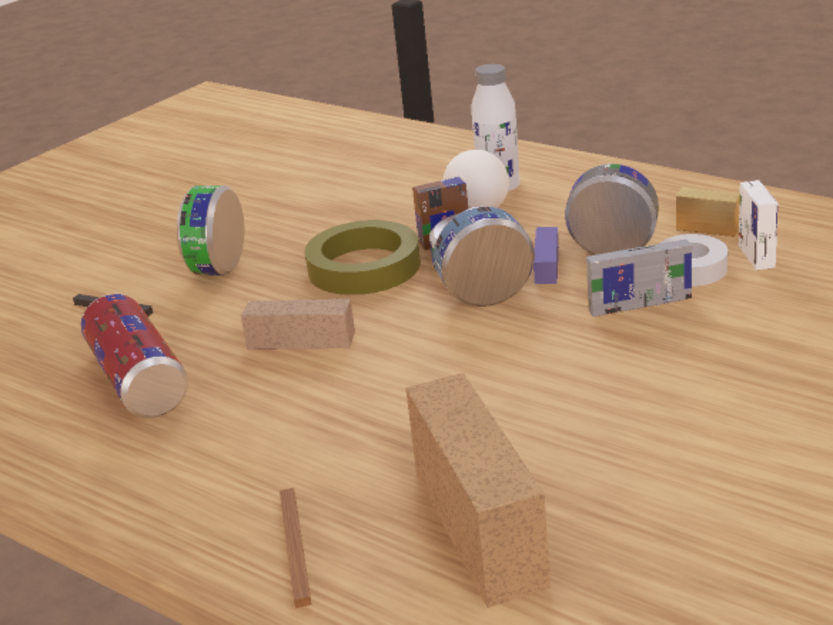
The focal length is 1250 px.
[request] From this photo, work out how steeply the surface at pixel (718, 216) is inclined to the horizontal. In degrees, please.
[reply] Around 90 degrees.
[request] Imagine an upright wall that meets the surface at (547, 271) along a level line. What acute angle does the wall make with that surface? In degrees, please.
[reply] Around 0 degrees.
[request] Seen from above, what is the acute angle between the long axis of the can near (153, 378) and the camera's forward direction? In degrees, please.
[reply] Around 24 degrees.
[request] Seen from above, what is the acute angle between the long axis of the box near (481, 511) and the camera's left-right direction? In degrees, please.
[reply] Around 73 degrees.
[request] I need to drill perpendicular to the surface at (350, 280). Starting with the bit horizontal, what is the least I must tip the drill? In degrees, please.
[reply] Around 0 degrees.
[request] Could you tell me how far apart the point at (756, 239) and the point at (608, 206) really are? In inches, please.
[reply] Around 5 inches.
